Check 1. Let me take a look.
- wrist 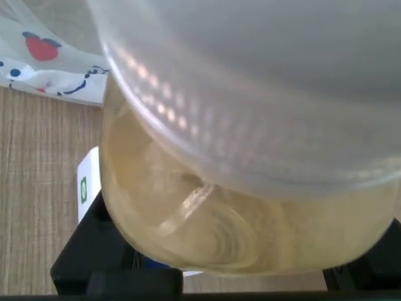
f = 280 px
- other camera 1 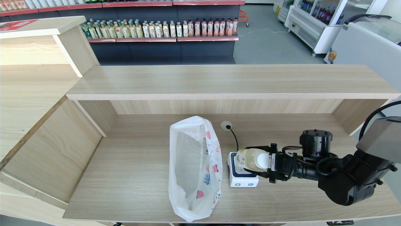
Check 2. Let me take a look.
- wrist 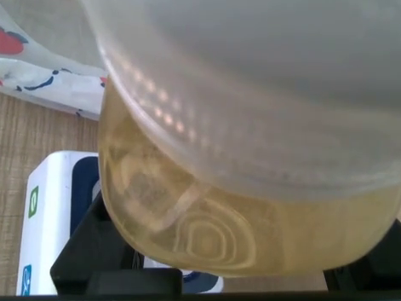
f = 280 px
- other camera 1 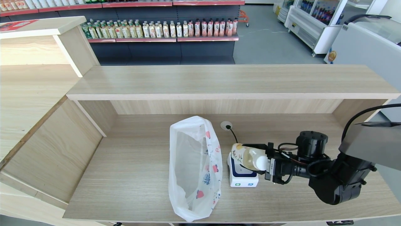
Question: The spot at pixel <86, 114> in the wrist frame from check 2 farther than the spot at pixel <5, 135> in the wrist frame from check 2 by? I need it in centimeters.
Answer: 3.9 cm.

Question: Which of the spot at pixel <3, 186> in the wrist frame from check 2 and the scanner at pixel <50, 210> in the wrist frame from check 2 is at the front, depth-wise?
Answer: The scanner at pixel <50, 210> in the wrist frame from check 2 is the nearer one.

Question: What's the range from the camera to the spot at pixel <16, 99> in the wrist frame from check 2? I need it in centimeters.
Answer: Close to 19.5 cm.

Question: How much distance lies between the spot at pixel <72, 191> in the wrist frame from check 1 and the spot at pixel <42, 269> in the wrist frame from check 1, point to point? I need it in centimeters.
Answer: ~5.4 cm

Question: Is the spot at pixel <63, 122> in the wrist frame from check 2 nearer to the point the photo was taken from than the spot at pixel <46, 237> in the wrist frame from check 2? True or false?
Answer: false

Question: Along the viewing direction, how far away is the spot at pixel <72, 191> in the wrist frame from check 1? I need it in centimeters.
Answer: 20.4 cm, roughly.

